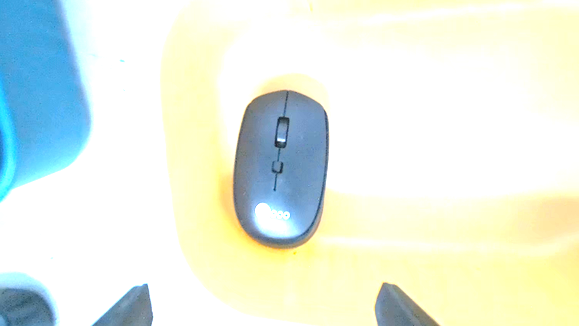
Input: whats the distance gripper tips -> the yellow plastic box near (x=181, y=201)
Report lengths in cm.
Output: 6.5
